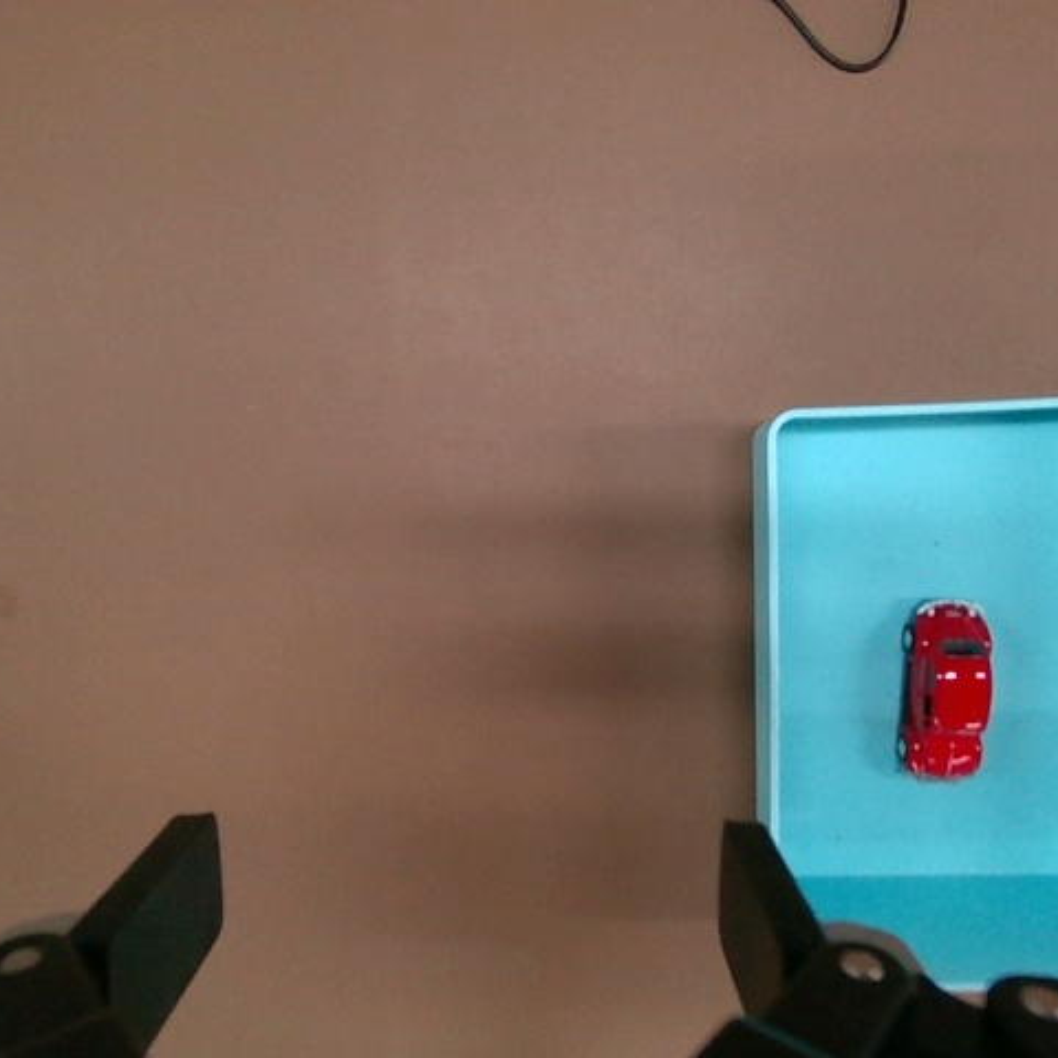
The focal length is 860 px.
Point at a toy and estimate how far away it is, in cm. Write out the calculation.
Pixel: (951, 691)
Endpoints: (943, 779), (951, 603)
Size in the image = sqrt((951 - 943)^2 + (779 - 603)^2) = 176 px
Real size: about 10.7 cm
Distance = focal length * real size / size in the image = 860 * 10.7 / 176 = 52.3 cm
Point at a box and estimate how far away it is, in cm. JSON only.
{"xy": [768, 638], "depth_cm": 44.7}
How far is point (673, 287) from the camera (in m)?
0.51
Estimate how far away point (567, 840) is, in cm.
57.1
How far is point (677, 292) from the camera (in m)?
0.51
